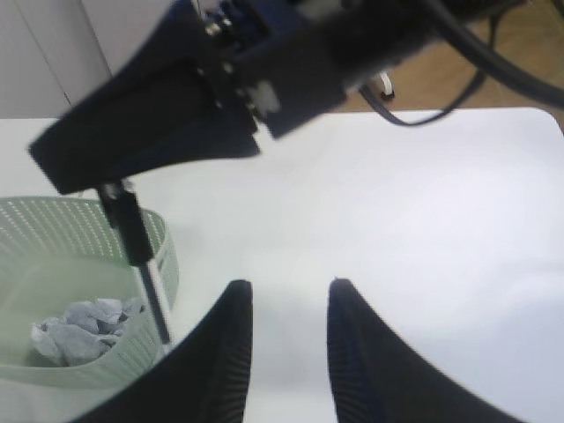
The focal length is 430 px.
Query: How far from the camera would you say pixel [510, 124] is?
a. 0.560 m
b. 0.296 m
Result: a. 0.560 m
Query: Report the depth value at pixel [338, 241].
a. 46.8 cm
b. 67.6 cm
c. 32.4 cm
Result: a. 46.8 cm
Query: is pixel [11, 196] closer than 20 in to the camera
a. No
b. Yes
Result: b. Yes
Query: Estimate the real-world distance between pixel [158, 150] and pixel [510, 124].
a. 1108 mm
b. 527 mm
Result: b. 527 mm
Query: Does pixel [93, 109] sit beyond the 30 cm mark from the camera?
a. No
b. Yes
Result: a. No
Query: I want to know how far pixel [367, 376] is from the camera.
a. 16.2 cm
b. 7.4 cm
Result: b. 7.4 cm
